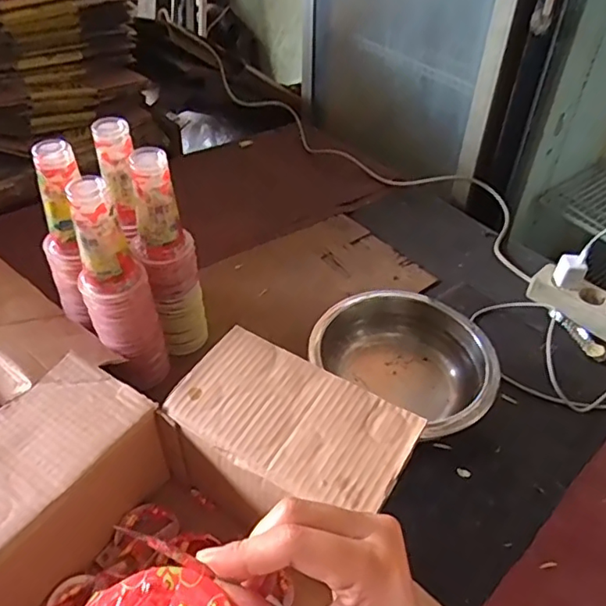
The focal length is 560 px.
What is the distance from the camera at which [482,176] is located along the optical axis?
3.450 ft

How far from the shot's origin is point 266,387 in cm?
55.2

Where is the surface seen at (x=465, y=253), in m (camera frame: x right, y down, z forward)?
(0.271, -0.082, 0.932)

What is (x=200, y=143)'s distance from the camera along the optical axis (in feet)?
5.724

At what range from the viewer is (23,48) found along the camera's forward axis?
96.7 centimetres

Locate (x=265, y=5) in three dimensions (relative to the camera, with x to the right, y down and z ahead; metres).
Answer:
(-0.130, -1.043, 1.962)

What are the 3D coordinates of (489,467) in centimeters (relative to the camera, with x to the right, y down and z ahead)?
(21.9, 19.3, 65.9)

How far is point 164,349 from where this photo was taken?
2.371 feet

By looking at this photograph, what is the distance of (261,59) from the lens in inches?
80.12

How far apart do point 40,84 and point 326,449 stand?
0.875m

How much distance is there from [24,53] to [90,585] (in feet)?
2.871

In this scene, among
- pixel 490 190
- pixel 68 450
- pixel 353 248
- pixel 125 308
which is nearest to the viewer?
pixel 68 450

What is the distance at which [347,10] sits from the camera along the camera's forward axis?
117.2 cm

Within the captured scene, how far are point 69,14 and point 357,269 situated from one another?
26.60 inches

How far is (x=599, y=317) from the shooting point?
80.5cm

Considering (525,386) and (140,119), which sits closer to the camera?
(525,386)

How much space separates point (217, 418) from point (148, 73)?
91.3cm

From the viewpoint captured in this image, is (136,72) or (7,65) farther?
(136,72)

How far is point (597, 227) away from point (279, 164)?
63.4 cm

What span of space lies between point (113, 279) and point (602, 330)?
67.5 cm

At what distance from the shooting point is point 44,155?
584 millimetres

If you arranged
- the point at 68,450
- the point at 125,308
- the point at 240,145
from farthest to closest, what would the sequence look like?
the point at 240,145, the point at 125,308, the point at 68,450

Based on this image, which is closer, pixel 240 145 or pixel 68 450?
pixel 68 450
